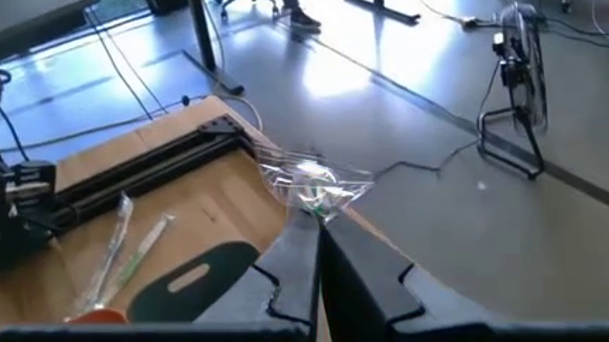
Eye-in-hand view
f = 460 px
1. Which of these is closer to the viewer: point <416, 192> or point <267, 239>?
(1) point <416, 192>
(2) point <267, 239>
2
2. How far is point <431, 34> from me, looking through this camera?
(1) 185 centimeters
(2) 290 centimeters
2
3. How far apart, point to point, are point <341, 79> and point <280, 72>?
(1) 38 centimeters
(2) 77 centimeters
1
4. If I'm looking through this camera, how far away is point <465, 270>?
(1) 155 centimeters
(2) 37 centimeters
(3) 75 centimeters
1
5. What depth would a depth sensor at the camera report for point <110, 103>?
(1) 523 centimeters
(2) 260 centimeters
2
